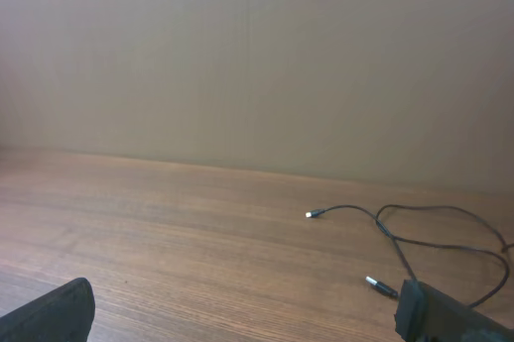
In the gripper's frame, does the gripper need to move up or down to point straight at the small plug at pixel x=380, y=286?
down
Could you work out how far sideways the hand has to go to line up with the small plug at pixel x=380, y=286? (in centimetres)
right: 14.2
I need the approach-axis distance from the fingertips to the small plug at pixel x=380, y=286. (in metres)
0.201
